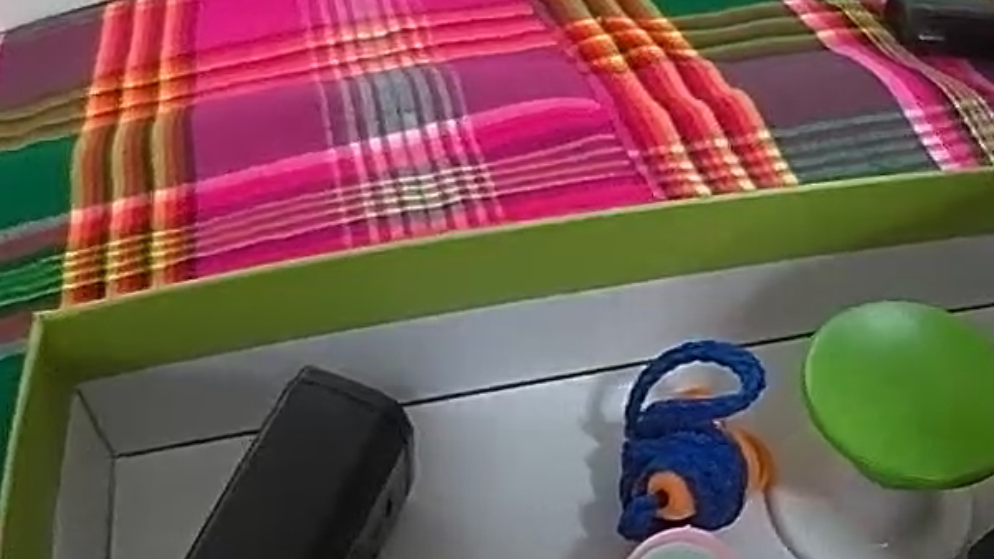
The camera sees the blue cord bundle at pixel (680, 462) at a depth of 14.2 centimetres.
